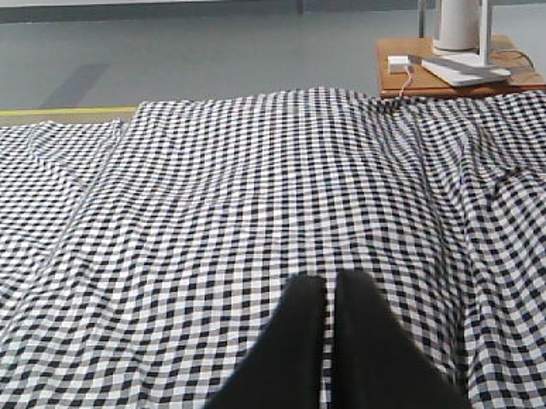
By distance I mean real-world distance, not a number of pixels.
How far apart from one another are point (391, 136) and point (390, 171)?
20.9 centimetres

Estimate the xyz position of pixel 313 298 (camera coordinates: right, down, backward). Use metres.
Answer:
(0.006, 0.014, -0.105)

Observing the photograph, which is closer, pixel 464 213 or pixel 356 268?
pixel 356 268

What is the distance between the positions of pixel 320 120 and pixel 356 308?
1.14 meters

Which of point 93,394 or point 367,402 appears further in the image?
point 93,394

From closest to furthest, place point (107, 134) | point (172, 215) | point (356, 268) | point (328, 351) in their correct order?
point (328, 351) < point (356, 268) < point (172, 215) < point (107, 134)

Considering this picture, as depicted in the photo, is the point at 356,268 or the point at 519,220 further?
the point at 519,220

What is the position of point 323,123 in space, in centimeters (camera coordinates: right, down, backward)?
(9.0, -14.3, -121.6)

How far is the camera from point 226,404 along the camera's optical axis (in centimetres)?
8.0

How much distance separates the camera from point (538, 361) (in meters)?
0.73

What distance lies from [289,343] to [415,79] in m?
1.65

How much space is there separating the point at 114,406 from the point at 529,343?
43.0 cm

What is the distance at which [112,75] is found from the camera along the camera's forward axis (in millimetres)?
3633

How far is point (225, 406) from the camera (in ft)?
0.26

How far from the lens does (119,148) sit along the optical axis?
1.27 meters

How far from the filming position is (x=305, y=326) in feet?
0.31

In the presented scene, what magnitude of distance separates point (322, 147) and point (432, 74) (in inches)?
27.44

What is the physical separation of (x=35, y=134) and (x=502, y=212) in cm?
101.7

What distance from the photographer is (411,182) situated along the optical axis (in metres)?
1.04

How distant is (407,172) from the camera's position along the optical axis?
107.6 centimetres

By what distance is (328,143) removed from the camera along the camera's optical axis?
3.745 ft

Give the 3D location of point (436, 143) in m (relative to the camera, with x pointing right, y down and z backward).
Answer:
(0.292, -0.108, -1.217)

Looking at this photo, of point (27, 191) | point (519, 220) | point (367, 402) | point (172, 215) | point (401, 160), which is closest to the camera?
point (367, 402)
